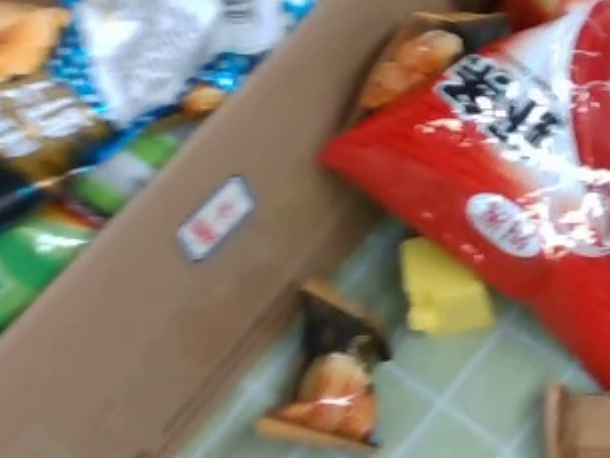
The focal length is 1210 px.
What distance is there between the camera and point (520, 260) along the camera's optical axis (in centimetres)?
49.1

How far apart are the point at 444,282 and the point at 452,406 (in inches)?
2.27

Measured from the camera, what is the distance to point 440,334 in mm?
556

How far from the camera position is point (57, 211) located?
50.0cm

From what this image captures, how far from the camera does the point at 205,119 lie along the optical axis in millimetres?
504

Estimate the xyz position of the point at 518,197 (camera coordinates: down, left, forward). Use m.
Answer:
(-0.013, -0.086, 0.484)

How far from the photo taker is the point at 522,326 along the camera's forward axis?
0.549 m

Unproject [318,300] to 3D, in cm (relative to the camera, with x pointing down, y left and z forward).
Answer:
(3.2, -0.6, 55.1)

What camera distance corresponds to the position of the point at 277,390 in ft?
1.854

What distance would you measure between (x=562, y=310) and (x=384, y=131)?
10.4cm

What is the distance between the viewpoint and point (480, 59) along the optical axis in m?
0.500

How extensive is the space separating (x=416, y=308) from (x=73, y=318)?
0.155 m

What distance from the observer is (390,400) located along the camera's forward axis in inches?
21.57

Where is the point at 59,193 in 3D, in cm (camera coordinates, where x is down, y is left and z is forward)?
(-1.4, 9.8, 50.2)

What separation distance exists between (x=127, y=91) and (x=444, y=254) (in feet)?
0.496

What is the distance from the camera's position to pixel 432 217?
0.501 m

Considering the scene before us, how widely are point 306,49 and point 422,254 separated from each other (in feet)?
0.356

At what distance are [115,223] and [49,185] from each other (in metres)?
0.058
